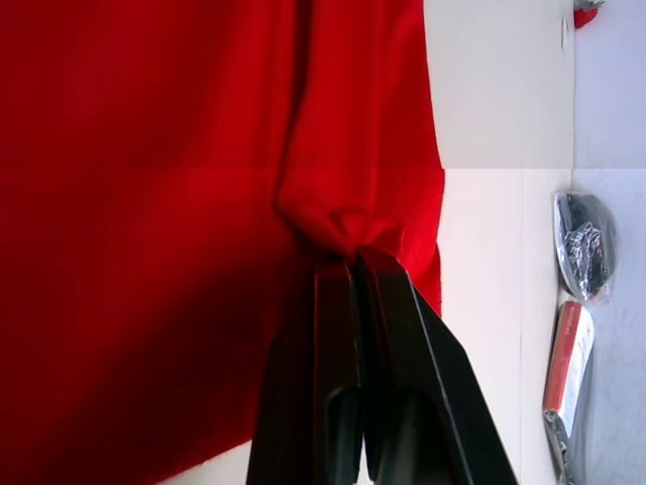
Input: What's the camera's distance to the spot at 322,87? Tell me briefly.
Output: The spot at 322,87 is at a depth of 10.1 cm.
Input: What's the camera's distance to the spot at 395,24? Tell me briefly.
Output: The spot at 395,24 is at a depth of 13.1 cm.
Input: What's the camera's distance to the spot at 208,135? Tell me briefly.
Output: The spot at 208,135 is at a depth of 7.9 cm.
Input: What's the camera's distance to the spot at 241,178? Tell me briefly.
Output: The spot at 241,178 is at a depth of 8.4 cm.
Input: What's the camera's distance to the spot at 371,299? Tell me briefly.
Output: The spot at 371,299 is at a depth of 6.9 cm.
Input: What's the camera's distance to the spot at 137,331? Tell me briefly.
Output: The spot at 137,331 is at a depth of 7.1 cm.
